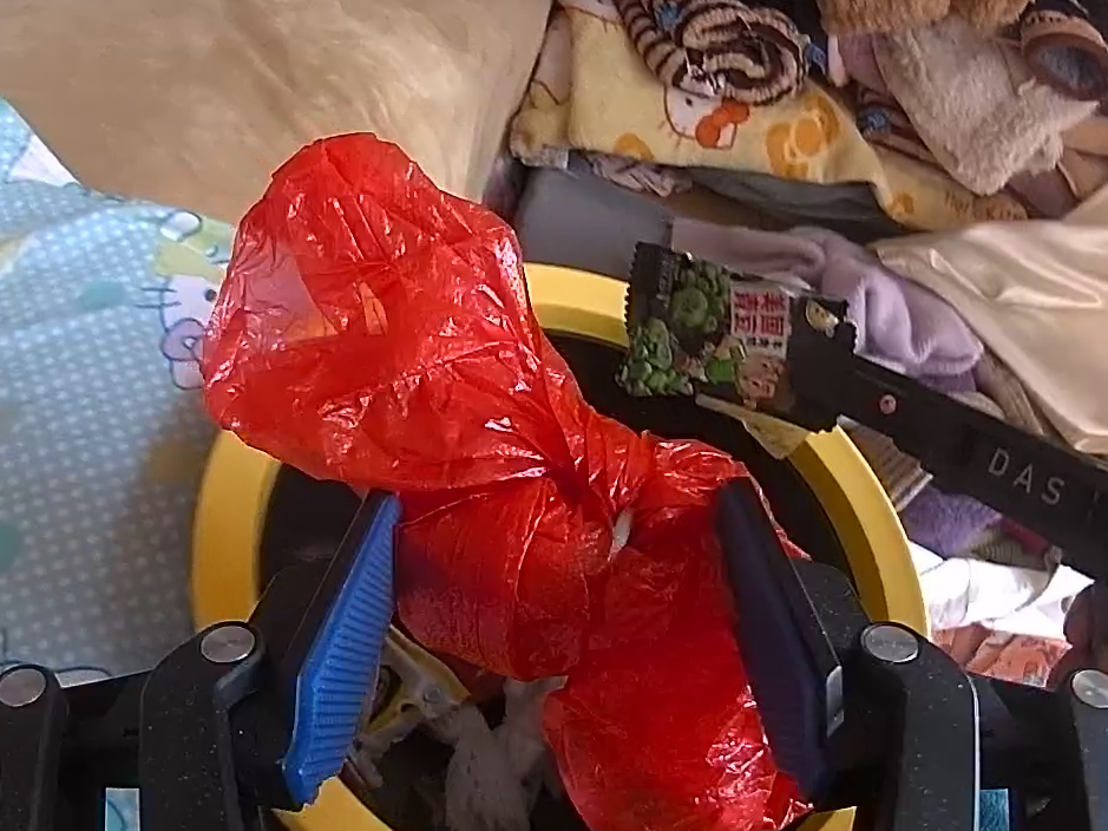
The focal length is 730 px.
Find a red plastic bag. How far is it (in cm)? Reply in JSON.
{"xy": [377, 345], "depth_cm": 12.2}
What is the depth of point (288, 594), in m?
0.087
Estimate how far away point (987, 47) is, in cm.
65.0
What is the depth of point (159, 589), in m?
0.203
